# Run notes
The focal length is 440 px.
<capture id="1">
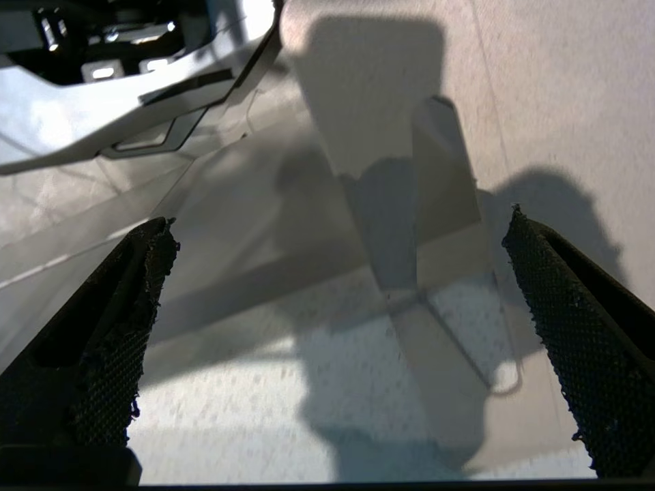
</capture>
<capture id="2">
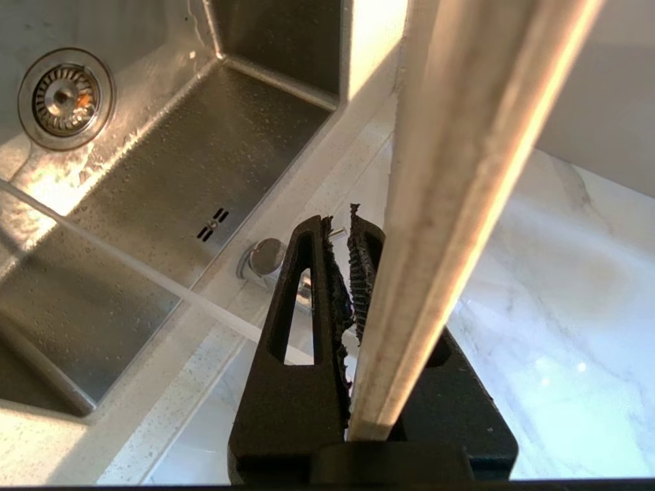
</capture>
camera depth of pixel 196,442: 51.1 centimeters
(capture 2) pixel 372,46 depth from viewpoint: 58.1 centimeters
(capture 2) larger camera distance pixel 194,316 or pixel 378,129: Pixel 378,129
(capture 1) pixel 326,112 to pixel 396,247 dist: 6.2 centimeters
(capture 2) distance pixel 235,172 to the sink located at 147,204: 11.8 centimeters
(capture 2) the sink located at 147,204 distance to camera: 54.1 centimeters
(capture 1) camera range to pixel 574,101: 15.6 centimeters
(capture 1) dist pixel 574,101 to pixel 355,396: 15.5 centimeters
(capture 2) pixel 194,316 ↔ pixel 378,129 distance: 42.0 centimeters
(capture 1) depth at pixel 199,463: 22.6 centimeters
